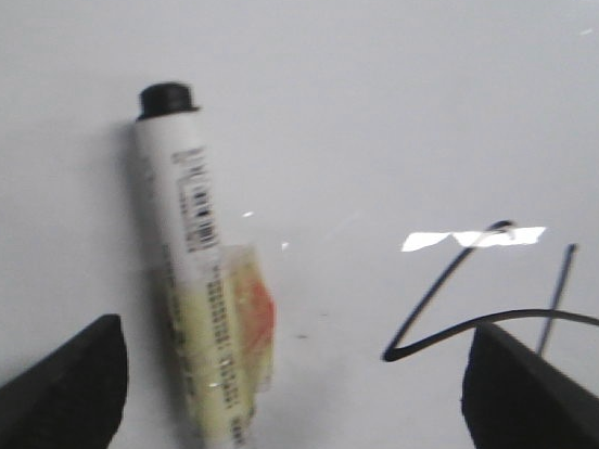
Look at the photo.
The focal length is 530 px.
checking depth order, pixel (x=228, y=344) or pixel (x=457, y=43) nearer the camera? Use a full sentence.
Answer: Between pixel (x=228, y=344) and pixel (x=457, y=43), the one more in the foreground is pixel (x=228, y=344).
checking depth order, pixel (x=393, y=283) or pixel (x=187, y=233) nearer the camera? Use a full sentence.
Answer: Between pixel (x=393, y=283) and pixel (x=187, y=233), the one more in the foreground is pixel (x=187, y=233).
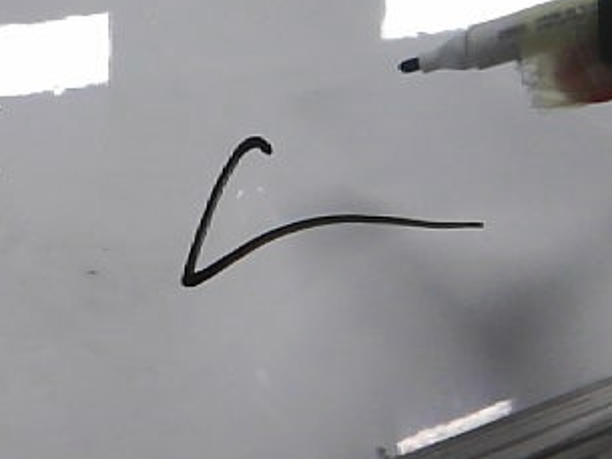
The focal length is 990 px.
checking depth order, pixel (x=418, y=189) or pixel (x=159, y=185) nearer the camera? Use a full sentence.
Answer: Between pixel (x=418, y=189) and pixel (x=159, y=185), the one more in the foreground is pixel (x=159, y=185).
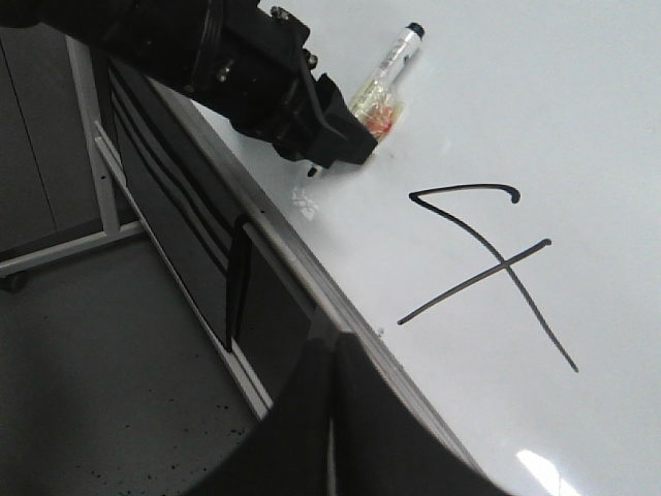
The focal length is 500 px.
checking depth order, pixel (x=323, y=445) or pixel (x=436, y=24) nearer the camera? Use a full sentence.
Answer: Between pixel (x=323, y=445) and pixel (x=436, y=24), the one more in the foreground is pixel (x=323, y=445).
